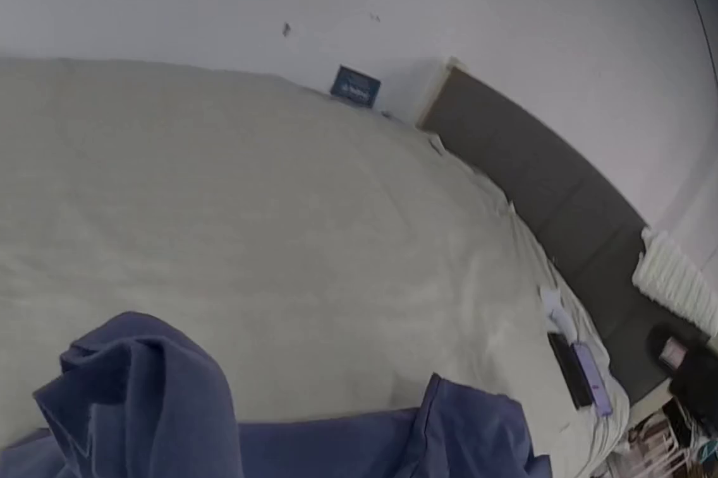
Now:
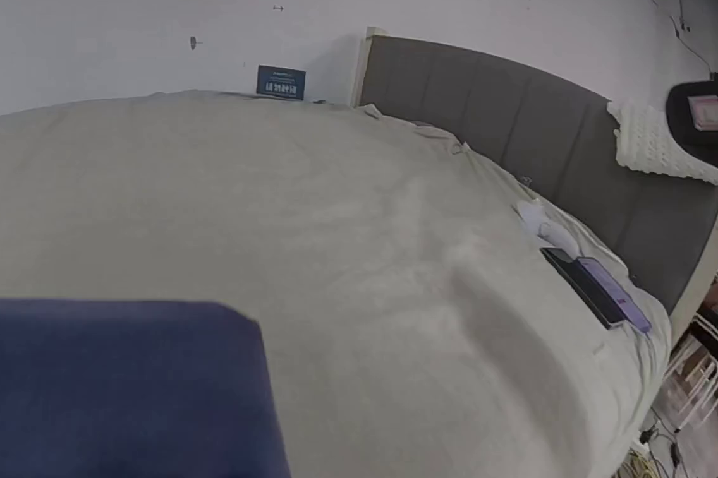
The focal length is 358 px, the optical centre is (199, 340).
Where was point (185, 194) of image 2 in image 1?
[329, 257]
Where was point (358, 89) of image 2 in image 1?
[424, 112]
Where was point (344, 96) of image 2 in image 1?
[409, 113]
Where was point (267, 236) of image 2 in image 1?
[388, 317]
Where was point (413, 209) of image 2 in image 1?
[471, 292]
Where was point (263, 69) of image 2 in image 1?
[343, 70]
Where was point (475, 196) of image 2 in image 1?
[512, 274]
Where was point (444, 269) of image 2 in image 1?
[483, 357]
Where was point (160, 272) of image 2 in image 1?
[334, 346]
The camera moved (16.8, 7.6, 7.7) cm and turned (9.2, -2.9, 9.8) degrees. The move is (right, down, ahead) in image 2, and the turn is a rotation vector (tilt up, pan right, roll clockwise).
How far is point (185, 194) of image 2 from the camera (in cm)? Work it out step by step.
Same point in image 1: (329, 257)
Lens distortion: too large to triangulate
Estimated depth ≈ 31.3 cm
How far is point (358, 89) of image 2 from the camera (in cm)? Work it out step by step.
Same point in image 1: (424, 112)
Lens distortion: too large to triangulate
Estimated depth ≈ 97.4 cm
